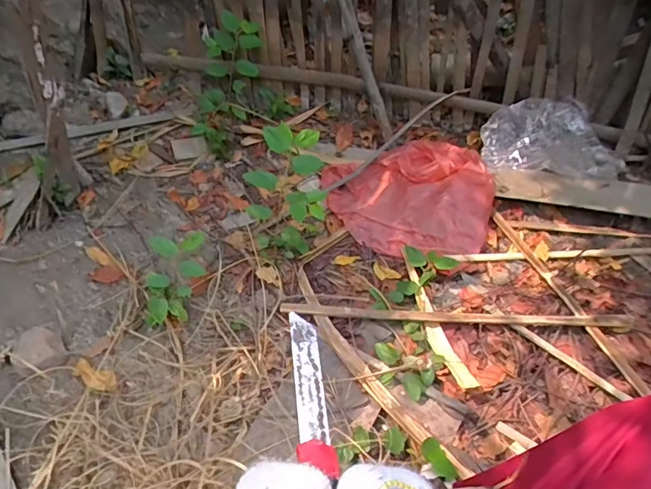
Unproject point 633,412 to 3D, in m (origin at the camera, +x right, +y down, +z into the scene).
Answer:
(0.306, 0.167, 0.479)

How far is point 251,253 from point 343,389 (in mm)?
367

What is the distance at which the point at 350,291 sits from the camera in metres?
1.002

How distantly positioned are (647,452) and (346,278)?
64.5cm

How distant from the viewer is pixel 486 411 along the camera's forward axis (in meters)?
0.844

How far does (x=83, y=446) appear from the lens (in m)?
0.735

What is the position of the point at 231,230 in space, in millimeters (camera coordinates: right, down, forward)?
(-216, -32, 1107)

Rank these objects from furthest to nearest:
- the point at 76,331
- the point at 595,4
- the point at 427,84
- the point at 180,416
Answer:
the point at 427,84 > the point at 595,4 > the point at 76,331 > the point at 180,416

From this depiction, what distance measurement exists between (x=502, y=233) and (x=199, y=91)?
931 millimetres

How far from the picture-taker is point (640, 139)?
1.182m

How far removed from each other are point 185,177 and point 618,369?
3.383ft

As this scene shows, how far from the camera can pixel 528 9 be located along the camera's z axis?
3.631 ft

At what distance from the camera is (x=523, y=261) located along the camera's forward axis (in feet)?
3.493

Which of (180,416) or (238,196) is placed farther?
(238,196)

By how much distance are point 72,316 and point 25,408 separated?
184 mm

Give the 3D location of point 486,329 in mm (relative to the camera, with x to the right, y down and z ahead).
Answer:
(318, 168, 951)

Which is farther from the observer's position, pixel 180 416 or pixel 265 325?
pixel 265 325

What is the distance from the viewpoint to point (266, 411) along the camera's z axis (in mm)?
791

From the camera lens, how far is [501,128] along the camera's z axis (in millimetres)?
1192

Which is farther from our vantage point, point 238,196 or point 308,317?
point 238,196

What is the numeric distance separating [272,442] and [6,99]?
3.538 feet

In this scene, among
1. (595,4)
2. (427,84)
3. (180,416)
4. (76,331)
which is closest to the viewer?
(180,416)

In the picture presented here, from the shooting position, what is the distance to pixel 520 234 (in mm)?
1102
